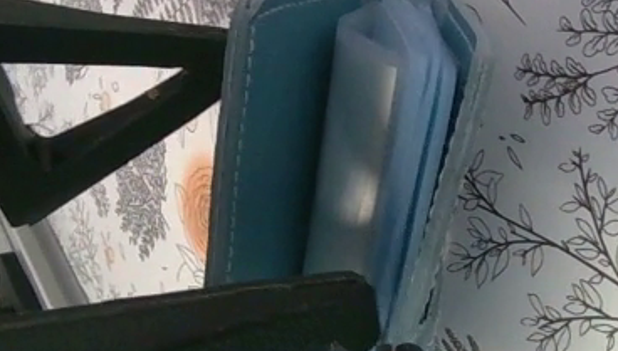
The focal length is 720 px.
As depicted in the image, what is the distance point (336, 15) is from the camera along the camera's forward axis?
125mm

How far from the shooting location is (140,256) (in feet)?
1.067

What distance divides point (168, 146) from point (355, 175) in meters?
0.182

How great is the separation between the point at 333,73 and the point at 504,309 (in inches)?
3.04

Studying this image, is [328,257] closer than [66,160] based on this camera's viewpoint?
Yes

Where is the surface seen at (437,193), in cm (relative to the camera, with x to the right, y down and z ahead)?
(2.1, 0.3, 11.9)

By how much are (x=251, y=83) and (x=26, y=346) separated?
51mm

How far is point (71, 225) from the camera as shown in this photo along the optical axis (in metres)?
0.389

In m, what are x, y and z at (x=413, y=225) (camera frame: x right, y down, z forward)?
(0.017, 0.008, 0.118)

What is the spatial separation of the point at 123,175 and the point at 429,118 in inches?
9.47

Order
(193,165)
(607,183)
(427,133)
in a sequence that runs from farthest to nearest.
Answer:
(193,165), (607,183), (427,133)

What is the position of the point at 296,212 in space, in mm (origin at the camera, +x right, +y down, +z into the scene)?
(-2, 7, 134)

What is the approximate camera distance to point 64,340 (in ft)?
0.322

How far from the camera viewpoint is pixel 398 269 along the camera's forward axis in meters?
0.121

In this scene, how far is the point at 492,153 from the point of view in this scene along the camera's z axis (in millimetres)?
163

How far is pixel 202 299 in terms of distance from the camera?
108 millimetres

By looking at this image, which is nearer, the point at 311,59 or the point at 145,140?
the point at 311,59

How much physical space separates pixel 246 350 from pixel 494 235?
77 millimetres

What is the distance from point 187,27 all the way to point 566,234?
0.339ft

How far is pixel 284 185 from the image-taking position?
13.0 centimetres

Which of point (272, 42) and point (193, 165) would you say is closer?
point (272, 42)

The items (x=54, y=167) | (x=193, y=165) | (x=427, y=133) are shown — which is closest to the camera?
(x=427, y=133)

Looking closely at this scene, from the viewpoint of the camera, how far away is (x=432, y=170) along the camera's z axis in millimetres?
114
